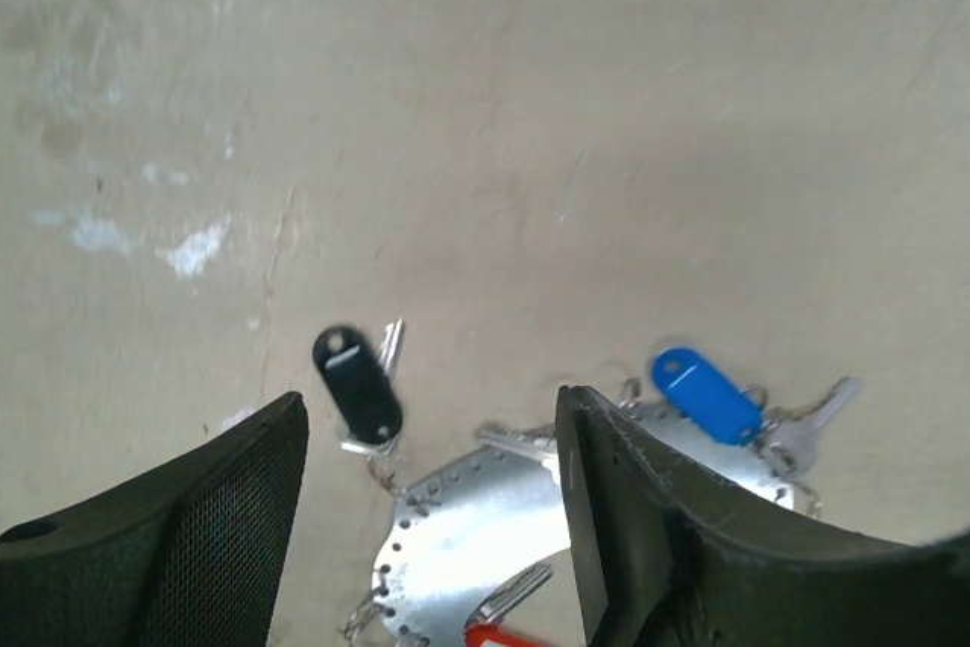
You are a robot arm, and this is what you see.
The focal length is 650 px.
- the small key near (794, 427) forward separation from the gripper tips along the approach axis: 5.3 cm
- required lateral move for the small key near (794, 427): right
